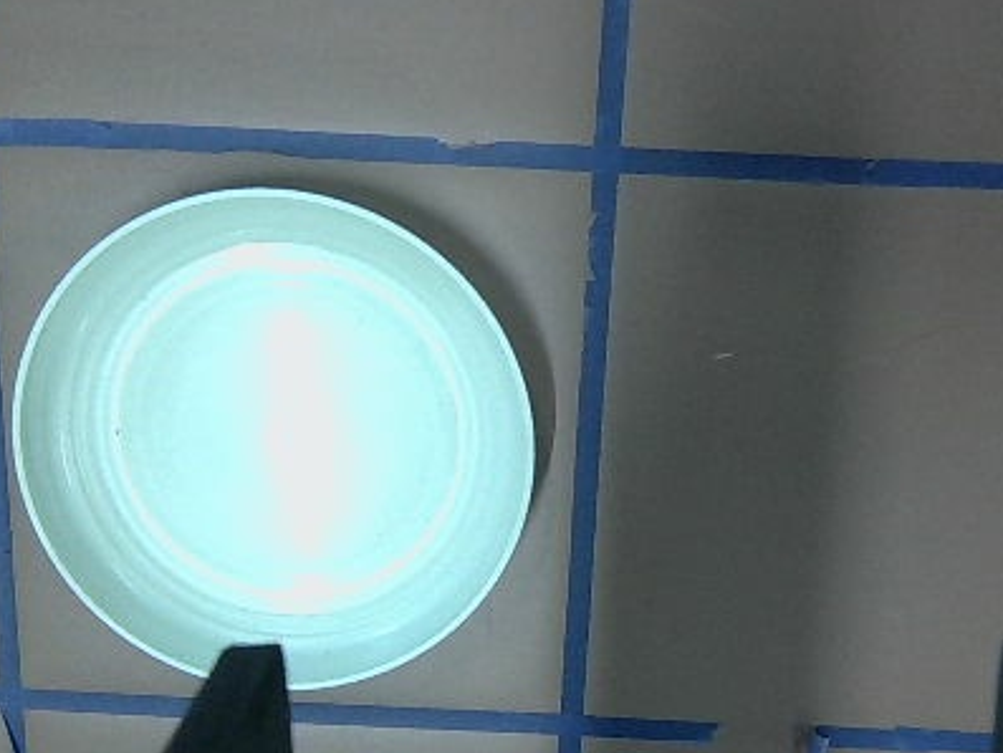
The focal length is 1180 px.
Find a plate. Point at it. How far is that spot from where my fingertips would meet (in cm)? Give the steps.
Where the fingertips would meet: pixel (641, 673), depth ≈ 15.9 cm
Plate: pixel (274, 440), depth ≈ 46.6 cm
Forward = object depth - fingertip depth = 46.6 - 15.9 = 30.7 cm
Right of the fingertips ≈ -12.3 cm
Down from the fingertips ≈ -1.7 cm
Distance = √(forward² + right² + down²) = √(30.7² + (-12.3)² + (-1.7)²) = 33.1 cm
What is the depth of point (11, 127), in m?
0.443
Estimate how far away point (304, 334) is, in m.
0.455
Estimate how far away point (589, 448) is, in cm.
47.1
